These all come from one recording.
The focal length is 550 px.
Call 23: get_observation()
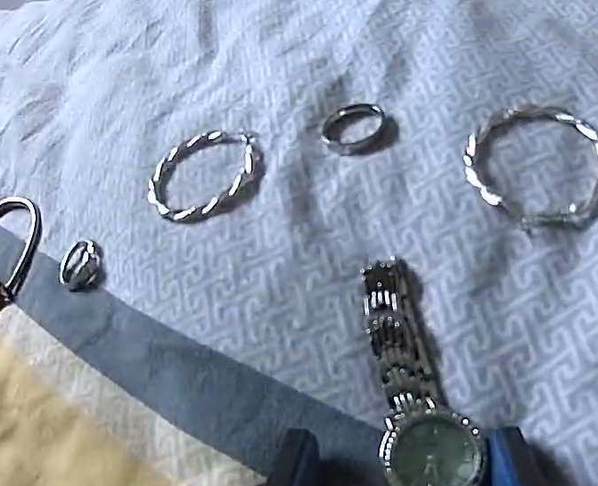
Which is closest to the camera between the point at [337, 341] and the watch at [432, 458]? The watch at [432, 458]
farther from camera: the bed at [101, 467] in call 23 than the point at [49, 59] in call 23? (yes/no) No
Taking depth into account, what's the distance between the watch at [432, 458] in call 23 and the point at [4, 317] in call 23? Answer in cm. 17.0 cm
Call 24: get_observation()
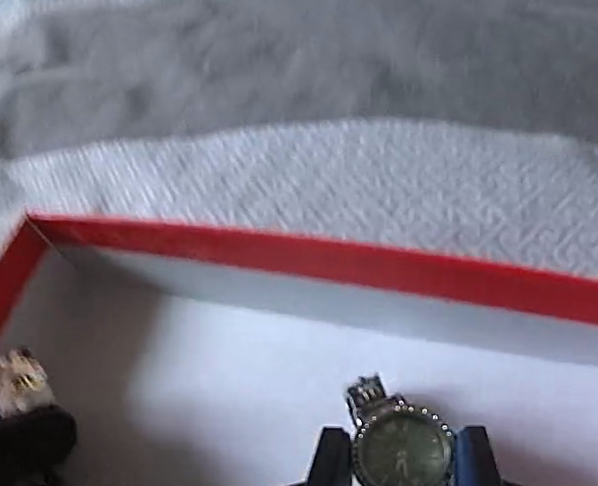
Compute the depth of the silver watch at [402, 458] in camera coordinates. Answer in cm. 11.7 cm
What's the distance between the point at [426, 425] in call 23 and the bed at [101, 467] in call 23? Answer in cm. 9.0 cm
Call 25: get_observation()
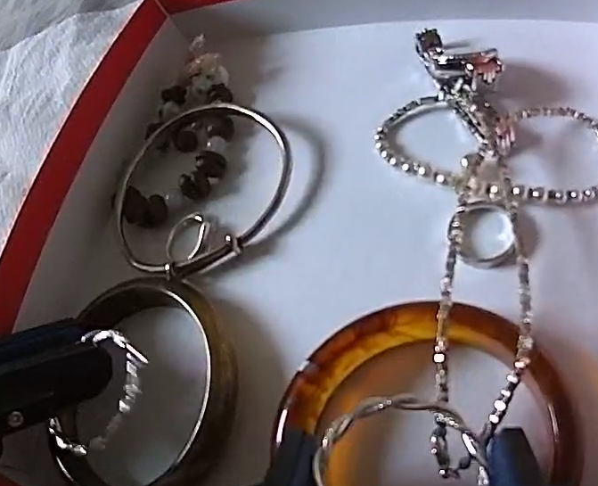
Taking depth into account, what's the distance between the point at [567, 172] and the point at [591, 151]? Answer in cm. 1.2 cm
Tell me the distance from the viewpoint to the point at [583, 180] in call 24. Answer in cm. 16.3 cm
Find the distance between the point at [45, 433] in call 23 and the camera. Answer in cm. 14.9 cm
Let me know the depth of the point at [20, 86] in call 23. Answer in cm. 32.0 cm
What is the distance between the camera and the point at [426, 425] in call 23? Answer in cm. 10.6 cm
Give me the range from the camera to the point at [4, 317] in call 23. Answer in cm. 19.2 cm
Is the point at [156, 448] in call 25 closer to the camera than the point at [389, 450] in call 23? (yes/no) No
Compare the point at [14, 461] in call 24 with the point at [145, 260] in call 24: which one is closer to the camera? The point at [14, 461] in call 24
